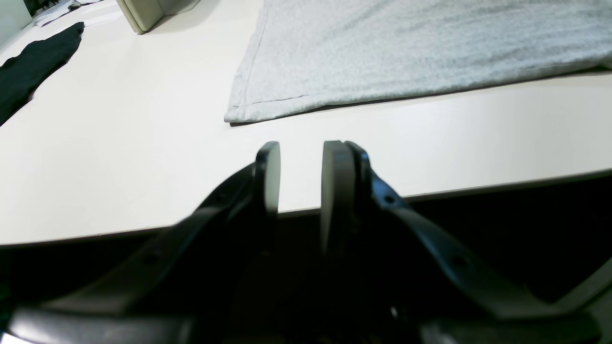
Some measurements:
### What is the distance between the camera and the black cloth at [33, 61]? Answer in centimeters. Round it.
Somewhere near 50 cm.

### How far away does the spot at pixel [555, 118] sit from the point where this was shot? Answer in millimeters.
Around 203 mm.

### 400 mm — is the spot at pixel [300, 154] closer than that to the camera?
yes

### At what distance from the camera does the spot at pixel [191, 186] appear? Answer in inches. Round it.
9 in, roughly.

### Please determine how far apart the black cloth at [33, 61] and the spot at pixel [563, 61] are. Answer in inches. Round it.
Close to 33 in.

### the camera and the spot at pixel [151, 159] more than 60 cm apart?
no

